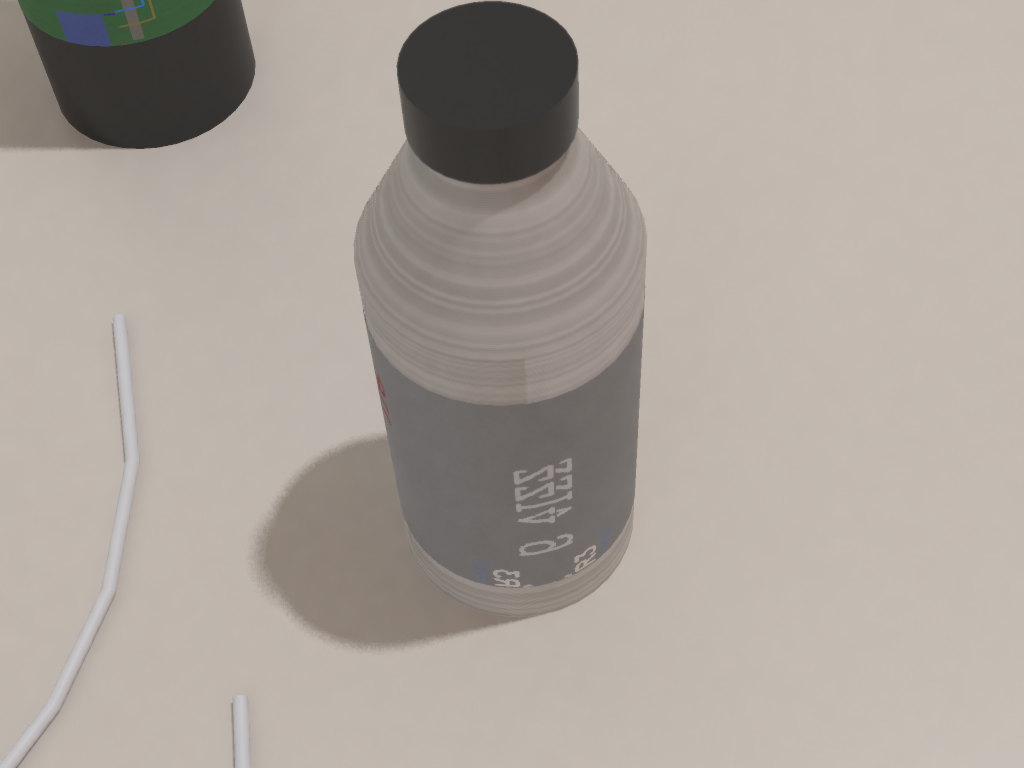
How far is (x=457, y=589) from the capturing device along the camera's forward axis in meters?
0.361

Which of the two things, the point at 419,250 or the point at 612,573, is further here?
the point at 612,573

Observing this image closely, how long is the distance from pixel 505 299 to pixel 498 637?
0.376ft

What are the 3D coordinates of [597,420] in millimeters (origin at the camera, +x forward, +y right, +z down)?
(307, 17, 7)

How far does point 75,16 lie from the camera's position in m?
0.413

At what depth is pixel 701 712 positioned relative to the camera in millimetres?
349

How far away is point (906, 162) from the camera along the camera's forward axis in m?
0.439

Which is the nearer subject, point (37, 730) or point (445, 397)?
point (445, 397)

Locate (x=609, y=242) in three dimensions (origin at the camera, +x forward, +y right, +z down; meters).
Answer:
(0.280, 0.017, -0.025)

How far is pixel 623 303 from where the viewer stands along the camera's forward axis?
285mm

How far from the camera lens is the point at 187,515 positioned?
383mm

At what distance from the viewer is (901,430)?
1.277 ft

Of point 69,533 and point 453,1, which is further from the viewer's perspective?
point 453,1

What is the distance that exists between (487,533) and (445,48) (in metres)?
0.114

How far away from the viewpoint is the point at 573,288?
277 millimetres

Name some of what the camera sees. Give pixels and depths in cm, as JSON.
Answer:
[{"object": "bottle", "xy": [505, 316], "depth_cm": 27.5}]

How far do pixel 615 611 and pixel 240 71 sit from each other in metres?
0.200

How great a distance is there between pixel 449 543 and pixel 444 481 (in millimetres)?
27
